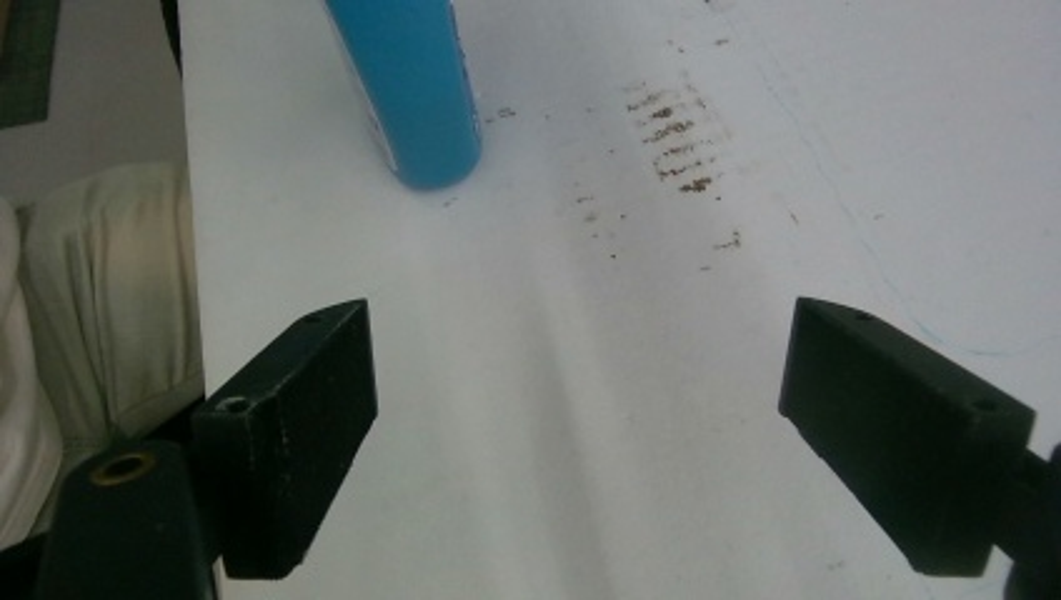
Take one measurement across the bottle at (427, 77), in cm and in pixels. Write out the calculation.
Physical span ≈ 4.0 cm
Edges: (368, 100), (464, 63)
Apparent span = √((464 - 368)² + (100 - 63)²) = 103 px
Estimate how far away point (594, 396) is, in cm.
22.6
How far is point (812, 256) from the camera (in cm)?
24.7
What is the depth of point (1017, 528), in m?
0.07
